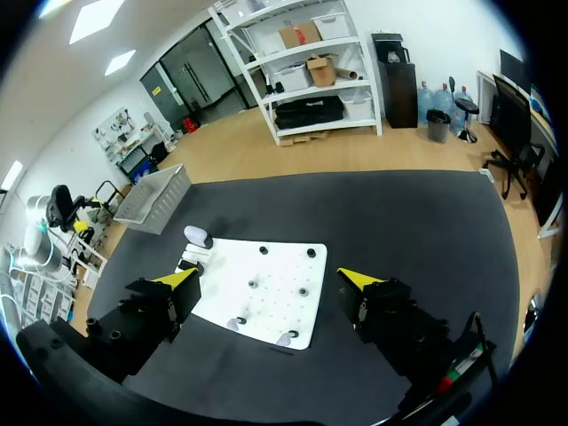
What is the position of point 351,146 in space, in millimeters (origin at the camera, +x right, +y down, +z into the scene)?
(725, -561, 1593)

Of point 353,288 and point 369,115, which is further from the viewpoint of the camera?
point 369,115

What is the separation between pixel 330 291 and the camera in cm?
23.0

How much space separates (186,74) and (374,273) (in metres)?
4.310

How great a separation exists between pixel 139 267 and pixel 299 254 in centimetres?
45.1

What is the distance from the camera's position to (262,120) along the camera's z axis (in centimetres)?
274.0

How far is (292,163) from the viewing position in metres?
1.725

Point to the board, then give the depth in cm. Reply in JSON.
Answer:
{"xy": [265, 305], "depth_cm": 24.4}

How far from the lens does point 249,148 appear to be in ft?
7.311

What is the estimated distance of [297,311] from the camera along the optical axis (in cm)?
22.3

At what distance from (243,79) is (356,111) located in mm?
2552

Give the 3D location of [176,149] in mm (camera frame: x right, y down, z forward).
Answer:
(-2130, -1255, 3597)

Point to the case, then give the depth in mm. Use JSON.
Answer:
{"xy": [197, 235], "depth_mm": 329}

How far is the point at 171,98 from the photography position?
322.2 cm

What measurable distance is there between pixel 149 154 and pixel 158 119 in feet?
3.090

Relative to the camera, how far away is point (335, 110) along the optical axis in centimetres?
162.5

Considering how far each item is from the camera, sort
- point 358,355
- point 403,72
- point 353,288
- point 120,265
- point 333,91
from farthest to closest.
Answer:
point 333,91 → point 403,72 → point 120,265 → point 358,355 → point 353,288

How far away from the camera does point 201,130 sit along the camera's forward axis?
146.10 inches
